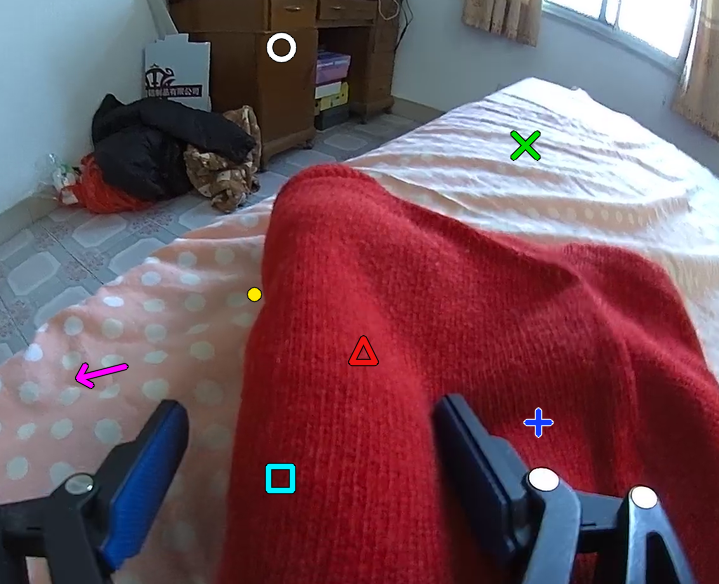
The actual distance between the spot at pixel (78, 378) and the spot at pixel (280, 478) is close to 10 centimeters.
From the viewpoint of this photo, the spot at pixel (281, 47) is 121 centimeters away.
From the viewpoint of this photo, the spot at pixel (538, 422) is 10 centimeters away.
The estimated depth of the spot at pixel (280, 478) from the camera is 7 centimeters.
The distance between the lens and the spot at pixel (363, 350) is 10 centimeters.
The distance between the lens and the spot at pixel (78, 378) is 12 centimeters.
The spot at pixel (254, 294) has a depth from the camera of 17 centimeters.
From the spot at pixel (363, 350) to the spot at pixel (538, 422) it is 6 centimeters.
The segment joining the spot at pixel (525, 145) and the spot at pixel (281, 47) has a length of 119 centimeters.
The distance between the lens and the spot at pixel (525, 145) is 38 centimeters.
